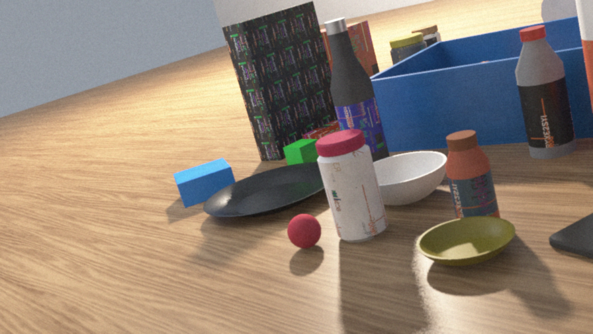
* **camera range to the bottle @ 470,177:** 65.1 centimeters.
* **Distance (the jar @ 351,185, the bowl @ 409,170):** 18.6 centimeters.
* **measured depth of the jar @ 351,185:** 70.0 centimeters.
